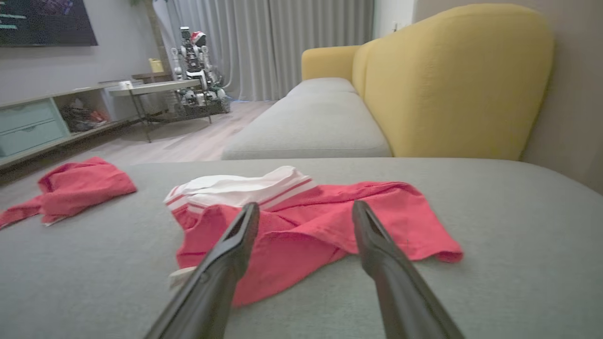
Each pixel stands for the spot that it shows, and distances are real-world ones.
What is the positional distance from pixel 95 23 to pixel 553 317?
10.059 feet

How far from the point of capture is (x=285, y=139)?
2.331 feet

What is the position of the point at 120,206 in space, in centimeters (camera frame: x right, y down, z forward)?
(-29.8, 6.4, 37.4)

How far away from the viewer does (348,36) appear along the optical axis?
113.60 inches

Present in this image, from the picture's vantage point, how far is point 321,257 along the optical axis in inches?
9.47

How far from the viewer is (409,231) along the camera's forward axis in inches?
10.08

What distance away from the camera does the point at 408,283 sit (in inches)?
2.58

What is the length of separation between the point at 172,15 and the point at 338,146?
3131 millimetres

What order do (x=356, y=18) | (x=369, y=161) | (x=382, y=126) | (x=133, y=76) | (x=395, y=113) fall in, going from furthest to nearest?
1. (x=356, y=18)
2. (x=133, y=76)
3. (x=382, y=126)
4. (x=395, y=113)
5. (x=369, y=161)

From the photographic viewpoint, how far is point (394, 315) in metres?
0.063

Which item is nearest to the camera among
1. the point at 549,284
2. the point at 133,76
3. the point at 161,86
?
the point at 549,284

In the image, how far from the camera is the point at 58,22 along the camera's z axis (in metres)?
1.651

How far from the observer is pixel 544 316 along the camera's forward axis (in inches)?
7.17

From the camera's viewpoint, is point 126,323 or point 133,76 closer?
point 126,323

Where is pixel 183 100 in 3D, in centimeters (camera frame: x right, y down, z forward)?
(-131.5, -75.7, 257.9)

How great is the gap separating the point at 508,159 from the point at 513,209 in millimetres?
325

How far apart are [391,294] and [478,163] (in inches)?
19.53

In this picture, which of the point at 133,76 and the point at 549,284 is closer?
the point at 549,284

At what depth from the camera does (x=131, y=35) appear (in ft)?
7.590

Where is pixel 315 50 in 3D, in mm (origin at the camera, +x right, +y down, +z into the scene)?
(141, -1207, 2377)

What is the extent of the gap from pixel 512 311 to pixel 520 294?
24 millimetres

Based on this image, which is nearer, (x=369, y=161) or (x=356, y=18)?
(x=369, y=161)

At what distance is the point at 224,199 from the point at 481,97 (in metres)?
0.569
